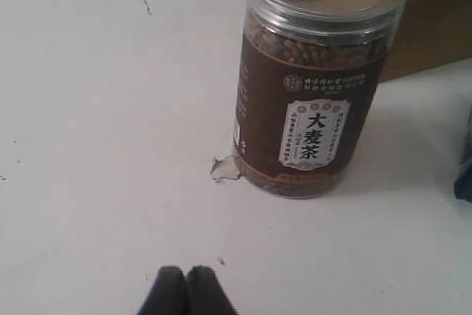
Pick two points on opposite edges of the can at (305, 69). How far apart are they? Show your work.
Real span ≈ 6.9 cm
Edges: (240, 57), (377, 83)
Span in the image = sqrt((377 - 240)^2 + (83 - 57)^2) = 139 px
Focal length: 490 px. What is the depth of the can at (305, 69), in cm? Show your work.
Depth = focal length * real span / span in the image = 490 * 6.9 / 139 = 24.3 cm
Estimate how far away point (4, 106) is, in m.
0.364
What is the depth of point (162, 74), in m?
0.391
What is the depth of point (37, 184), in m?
0.308
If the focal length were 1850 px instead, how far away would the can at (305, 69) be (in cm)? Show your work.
Depth = focal length * real span / span in the image = 1850 * 6.9 / 139 = 91.8 cm
